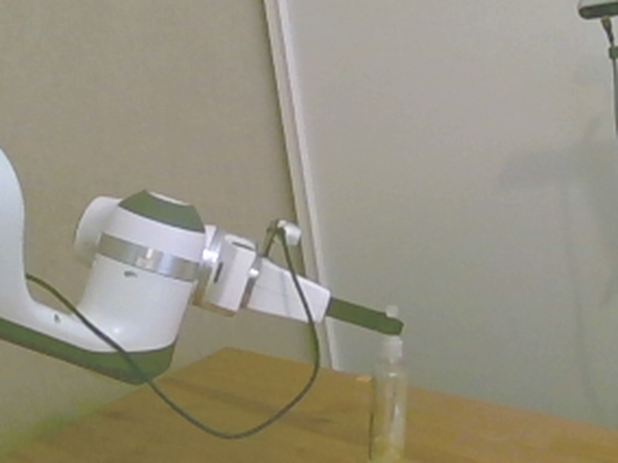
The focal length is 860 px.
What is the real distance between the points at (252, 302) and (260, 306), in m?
0.010
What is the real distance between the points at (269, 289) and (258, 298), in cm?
1.4
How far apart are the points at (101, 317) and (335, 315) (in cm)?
25.4
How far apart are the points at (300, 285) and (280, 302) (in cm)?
2.5
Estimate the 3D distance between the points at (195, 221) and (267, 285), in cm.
9.4
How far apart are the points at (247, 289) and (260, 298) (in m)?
0.017
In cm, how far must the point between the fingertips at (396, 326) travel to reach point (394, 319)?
1.3
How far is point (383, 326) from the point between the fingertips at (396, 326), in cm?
2.0
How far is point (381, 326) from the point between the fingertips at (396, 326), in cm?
2.2
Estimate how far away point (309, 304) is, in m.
0.833
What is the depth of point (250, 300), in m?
0.838
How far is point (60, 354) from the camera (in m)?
0.722
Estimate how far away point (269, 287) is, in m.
0.832
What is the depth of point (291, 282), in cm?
83.2
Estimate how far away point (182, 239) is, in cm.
78.4
